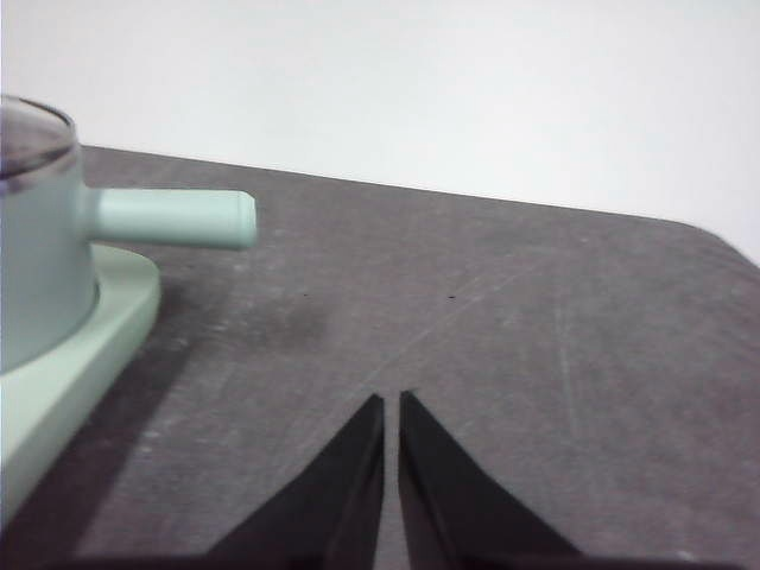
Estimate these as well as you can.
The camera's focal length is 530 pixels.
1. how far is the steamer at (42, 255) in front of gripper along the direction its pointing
12.3 centimeters
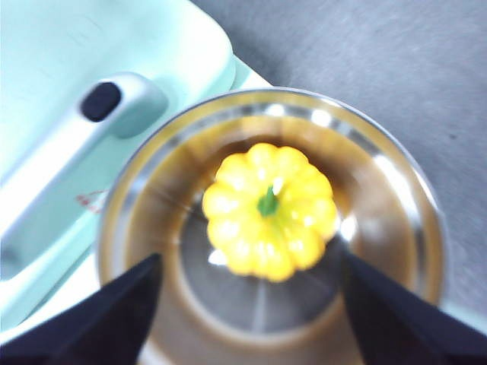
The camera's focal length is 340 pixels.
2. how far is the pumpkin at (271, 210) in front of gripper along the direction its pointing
6.1 centimeters
